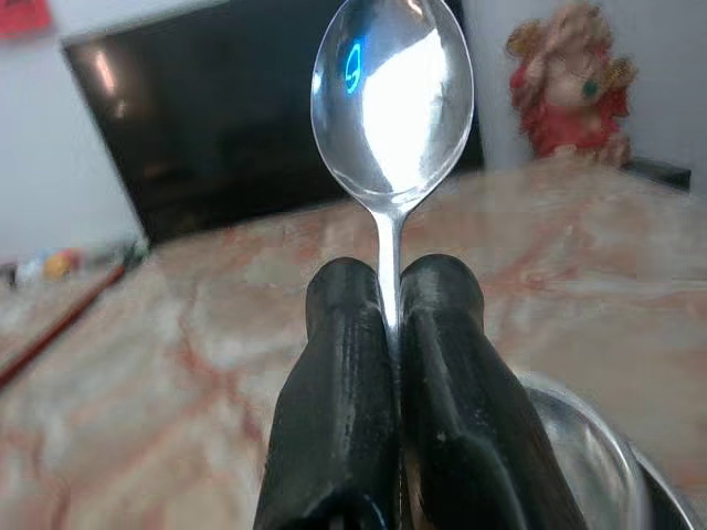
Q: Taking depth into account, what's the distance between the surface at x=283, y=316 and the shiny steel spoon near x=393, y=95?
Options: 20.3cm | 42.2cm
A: 42.2cm
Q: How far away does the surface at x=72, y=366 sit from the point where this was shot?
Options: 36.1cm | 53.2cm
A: 53.2cm
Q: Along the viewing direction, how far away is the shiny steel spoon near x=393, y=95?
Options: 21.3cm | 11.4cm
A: 11.4cm
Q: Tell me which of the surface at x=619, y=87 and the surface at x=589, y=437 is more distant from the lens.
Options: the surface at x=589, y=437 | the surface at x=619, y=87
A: the surface at x=619, y=87
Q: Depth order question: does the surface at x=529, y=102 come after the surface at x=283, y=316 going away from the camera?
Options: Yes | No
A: Yes
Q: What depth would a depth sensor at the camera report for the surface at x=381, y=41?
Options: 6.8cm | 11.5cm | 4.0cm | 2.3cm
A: 11.5cm
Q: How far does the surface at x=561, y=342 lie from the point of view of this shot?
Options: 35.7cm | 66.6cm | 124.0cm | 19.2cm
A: 35.7cm
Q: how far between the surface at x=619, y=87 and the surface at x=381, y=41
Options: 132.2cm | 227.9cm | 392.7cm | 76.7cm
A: 132.2cm
